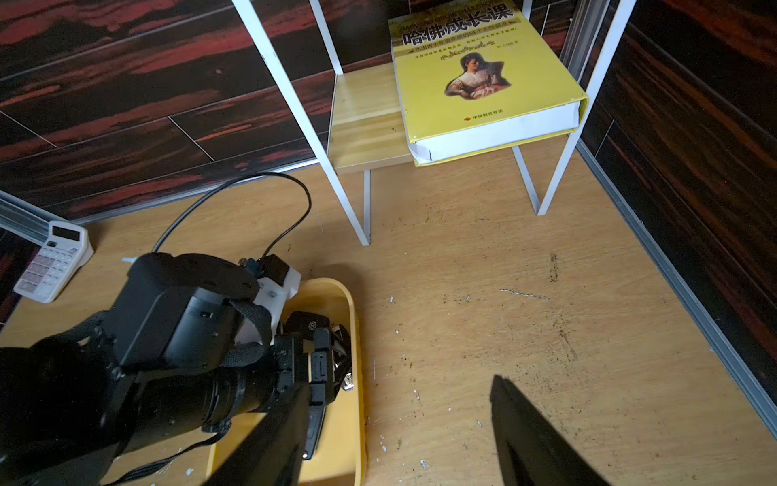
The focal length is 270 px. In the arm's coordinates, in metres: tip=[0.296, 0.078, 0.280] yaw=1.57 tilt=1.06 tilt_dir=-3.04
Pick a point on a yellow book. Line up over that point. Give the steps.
Yellow book: at (482, 76)
Where the gripper would land: (437, 422)
Error right in the picture ≈ 0.085 m
Error up in the picture ≈ 0.293 m
Picture right, in the arm's axes = (cos(yaw), sin(yaw)) = (cos(1.57), sin(1.57)) = (0.001, 1.000)
Picture up, in the arm's axes = (-sin(yaw), cos(yaw)) = (-1.000, 0.001)
Move = error right · picture right + error up · picture up = 0.085 · (0.001, 1.000) + 0.293 · (-1.000, 0.001) = (-0.293, 0.085) m
Goal = tip + move = (0.296, 0.078) + (-0.293, 0.085) = (0.003, 0.163) m
Distance to move = √((-0.293)² + 0.085²) = 0.305 m
Lined up before moving (within 0.02 m)? 0.305 ≥ 0.02, so no
